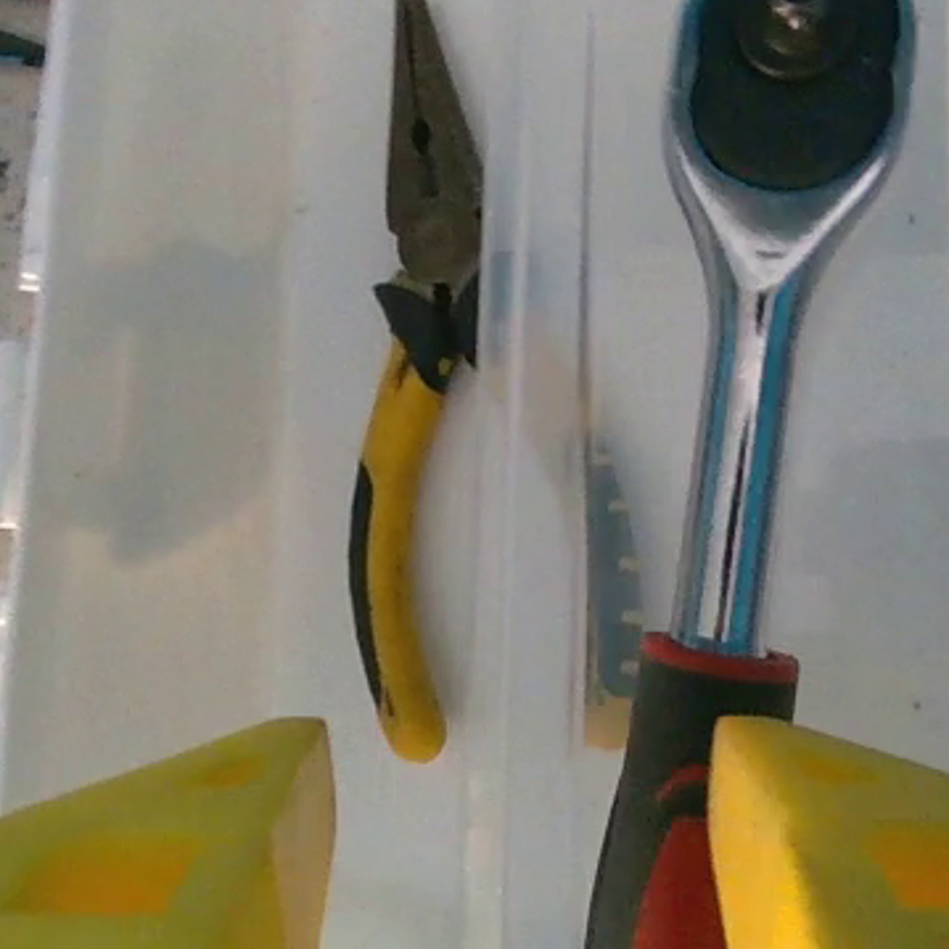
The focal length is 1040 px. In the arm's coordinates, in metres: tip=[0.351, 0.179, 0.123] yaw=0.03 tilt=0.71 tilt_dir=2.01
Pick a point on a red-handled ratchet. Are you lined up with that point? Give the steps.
Red-handled ratchet: at (752, 273)
Where the gripper would land if lowered straight down: (711, 669)
Gap right in the picture ≈ 0.020 m
Gap up in the picture ≈ 0.050 m
Picture right, in the arm's axes = (cos(yaw), sin(yaw)) = (cos(0.03), sin(0.03)) = (1.000, 0.030)
Picture up, in the arm's axes = (-sin(yaw), cos(yaw)) = (-0.030, 1.000)
Move = gap right × picture right + gap up × picture up = 0.020 × (1.000, 0.030) + 0.050 × (-0.030, 1.000) = (0.018, 0.051) m
Goal = tip + move = (0.351, 0.179) + (0.018, 0.051) = (0.369, 0.230) m
Distance to move = √(0.018² + 0.051²) = 0.054 m
Lined up (within 0.02 m)? 0.054 ≥ 0.02, so no
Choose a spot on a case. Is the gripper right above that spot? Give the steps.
Case: at (56, 329)
Where the gripper would land if lowered straight down: (711, 669)
Gap right in the picture ≈ -0.100 m
Gap up in the picture ≈ 0.060 m
Picture right, in the arm's axes = (cos(yaw), sin(yaw)) = (cos(0.03), sin(0.03)) = (1.000, 0.030)
Picture up, in the arm's axes = (-sin(yaw), cos(yaw)) = (-0.030, 1.000)
Move = gap right × picture right + gap up × picture up = -0.100 × (1.000, 0.030) + 0.060 × (-0.030, 1.000) = (-0.102, 0.057) m
Goal = tip + move = (0.351, 0.179) + (-0.102, 0.057) = (0.249, 0.236) m
Distance to move = √((-0.102)² + 0.057²) = 0.117 m
Lined up (within 0.02 m)? 0.117 ≥ 0.02, so no
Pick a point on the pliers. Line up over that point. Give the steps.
Pliers: at (411, 432)
Where the gripper would land if lowered straight down: (711, 669)
Gap right in the picture ≈ -0.057 m
Gap up in the picture ≈ 0.047 m
Picture right, in the arm's axes = (cos(yaw), sin(yaw)) = (cos(0.03), sin(0.03)) = (1.000, 0.030)
Picture up, in the arm's axes = (-sin(yaw), cos(yaw)) = (-0.030, 1.000)
Move = gap right × picture right + gap up × picture up = -0.057 × (1.000, 0.030) + 0.047 × (-0.030, 1.000) = (-0.058, 0.045) m
Goal = tip + move = (0.351, 0.179) + (-0.058, 0.045) = (0.293, 0.224) m
Distance to move = √((-0.058)² + 0.045²) = 0.073 m
Lined up already (within 0.02 m)? 0.073 ≥ 0.02, so no
